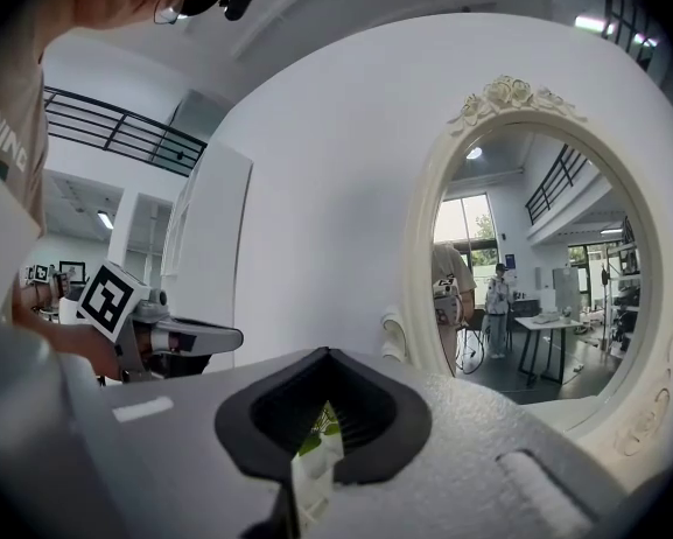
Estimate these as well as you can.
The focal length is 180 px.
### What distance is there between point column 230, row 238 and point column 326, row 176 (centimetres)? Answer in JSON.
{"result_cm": 52.0}

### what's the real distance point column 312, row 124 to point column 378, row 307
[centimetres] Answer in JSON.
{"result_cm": 68.8}

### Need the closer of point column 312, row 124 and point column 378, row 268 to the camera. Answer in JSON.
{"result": "point column 378, row 268"}

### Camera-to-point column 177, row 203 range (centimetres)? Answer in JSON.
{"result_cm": 94.8}

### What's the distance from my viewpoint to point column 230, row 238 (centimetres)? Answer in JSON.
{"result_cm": 70.7}

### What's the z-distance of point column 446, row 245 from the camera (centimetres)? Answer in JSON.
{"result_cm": 27.5}

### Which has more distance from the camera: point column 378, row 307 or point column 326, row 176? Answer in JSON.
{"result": "point column 326, row 176"}

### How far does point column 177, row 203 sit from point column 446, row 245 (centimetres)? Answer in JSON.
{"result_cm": 154.7}

